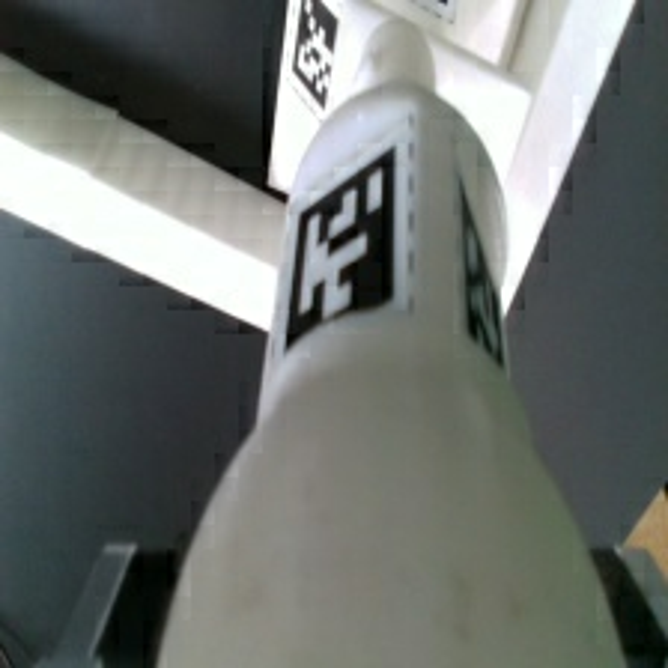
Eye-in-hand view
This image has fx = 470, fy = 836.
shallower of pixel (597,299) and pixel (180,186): pixel (180,186)
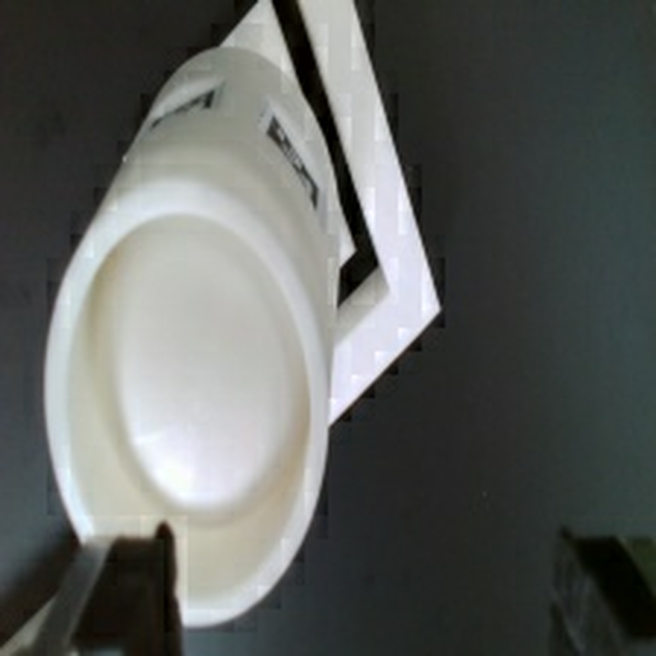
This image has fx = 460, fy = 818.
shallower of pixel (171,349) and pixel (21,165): pixel (171,349)
